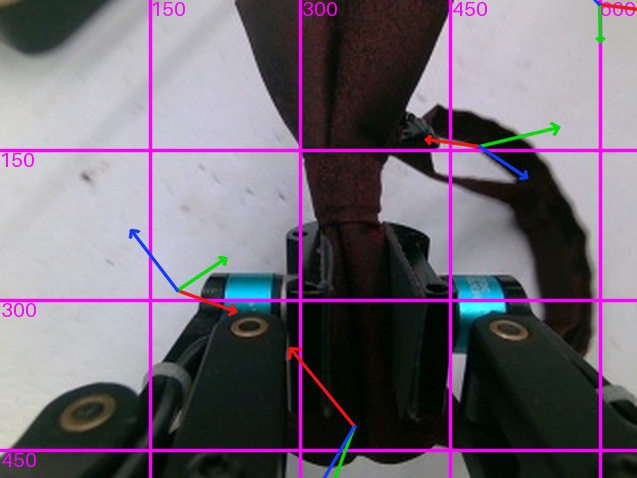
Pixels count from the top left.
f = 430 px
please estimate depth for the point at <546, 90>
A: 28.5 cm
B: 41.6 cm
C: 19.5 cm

C

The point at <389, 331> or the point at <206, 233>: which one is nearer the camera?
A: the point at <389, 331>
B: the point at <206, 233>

A

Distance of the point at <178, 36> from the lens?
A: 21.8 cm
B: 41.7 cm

A

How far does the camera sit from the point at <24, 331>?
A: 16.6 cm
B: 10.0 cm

A

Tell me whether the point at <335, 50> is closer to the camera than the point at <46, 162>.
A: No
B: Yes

B

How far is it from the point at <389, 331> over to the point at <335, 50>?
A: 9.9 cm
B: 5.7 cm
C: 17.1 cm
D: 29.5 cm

B

